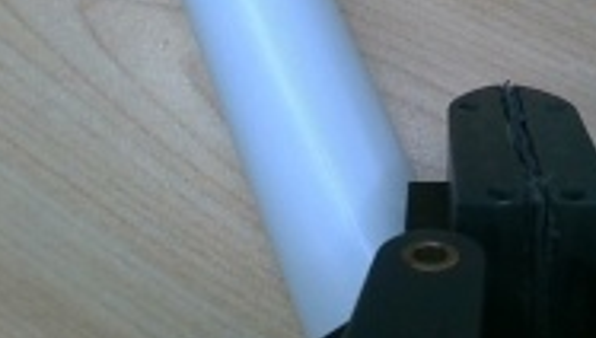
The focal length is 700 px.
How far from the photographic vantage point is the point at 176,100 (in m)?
0.140

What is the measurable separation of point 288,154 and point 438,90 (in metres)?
0.043

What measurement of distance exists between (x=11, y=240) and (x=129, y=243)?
2.2 centimetres

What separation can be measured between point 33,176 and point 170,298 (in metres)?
0.036

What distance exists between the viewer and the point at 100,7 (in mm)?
149

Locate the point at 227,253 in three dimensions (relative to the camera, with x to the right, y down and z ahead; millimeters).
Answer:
(-11, 15, 130)

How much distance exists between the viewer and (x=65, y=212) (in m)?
0.139

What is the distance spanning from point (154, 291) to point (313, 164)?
5.0 cm

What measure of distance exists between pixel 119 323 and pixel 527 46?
88mm

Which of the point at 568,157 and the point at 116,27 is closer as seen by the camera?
the point at 568,157

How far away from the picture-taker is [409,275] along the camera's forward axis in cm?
6.9

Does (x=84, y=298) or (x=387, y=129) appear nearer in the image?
(x=387, y=129)

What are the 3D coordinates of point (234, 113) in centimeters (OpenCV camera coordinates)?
(-1.1, -1.0, 12.9)

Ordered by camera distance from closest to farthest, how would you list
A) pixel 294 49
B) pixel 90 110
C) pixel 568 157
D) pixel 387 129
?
1. pixel 568 157
2. pixel 387 129
3. pixel 294 49
4. pixel 90 110

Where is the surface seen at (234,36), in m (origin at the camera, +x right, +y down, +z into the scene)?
(-0.011, -0.024, 0.127)

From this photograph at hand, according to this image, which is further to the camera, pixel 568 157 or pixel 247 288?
pixel 247 288

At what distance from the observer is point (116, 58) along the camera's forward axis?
0.145 m

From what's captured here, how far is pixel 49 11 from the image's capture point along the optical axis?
5.98 inches

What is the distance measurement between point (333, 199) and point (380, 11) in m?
0.055

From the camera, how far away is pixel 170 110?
0.140 metres

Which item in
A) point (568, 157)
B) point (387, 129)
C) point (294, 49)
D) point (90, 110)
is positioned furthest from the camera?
point (90, 110)

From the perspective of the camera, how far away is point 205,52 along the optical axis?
135 mm

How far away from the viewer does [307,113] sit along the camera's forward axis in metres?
0.097
